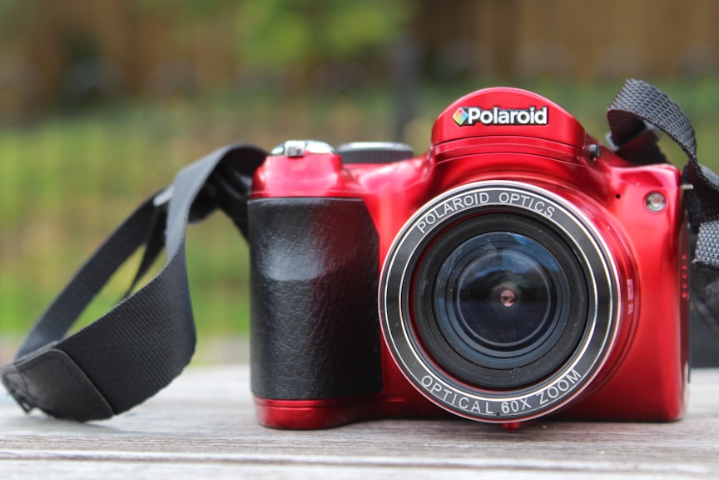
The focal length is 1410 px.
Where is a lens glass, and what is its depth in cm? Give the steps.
Position in the image: (499, 301)
Opposite edges: (413, 279), (587, 322)
Size in the image = √((587 − 413)² + (322 − 279)²) = 179 px
Physical size ≈ 4.6 cm
Depth = focal length × physical size / size in the image = 1410 × 4.6 / 179 = 36.2 cm
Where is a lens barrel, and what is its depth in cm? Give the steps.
Position in the image: (499, 301)
Opposite edges: (433, 199), (566, 402)
Size in the image = √((566 − 433)² + (402 − 199)²) = 243 px
Physical size ≈ 6.2 cm
Depth = focal length × physical size / size in the image = 1410 × 6.2 / 243 = 36.0 cm
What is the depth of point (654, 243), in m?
0.371
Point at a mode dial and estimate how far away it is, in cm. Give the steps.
Position in the image: (374, 152)
Opposite edges: (337, 152), (414, 154)
Size in the image = √((414 − 337)² + (154 − 152)²) = 77 px
Physical size ≈ 2.3 cm
Depth = focal length × physical size / size in the image = 1410 × 2.3 / 77 = 42.1 cm
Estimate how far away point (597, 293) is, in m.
0.350
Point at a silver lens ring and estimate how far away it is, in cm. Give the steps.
Position in the image: (567, 364)
Opposite edges: (425, 204), (572, 399)
Size in the image = √((572 − 425)² + (399 − 204)²) = 244 px
Physical size ≈ 6.1 cm
Depth = focal length × physical size / size in the image = 1410 × 6.1 / 244 = 35.2 cm
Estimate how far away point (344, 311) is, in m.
0.382
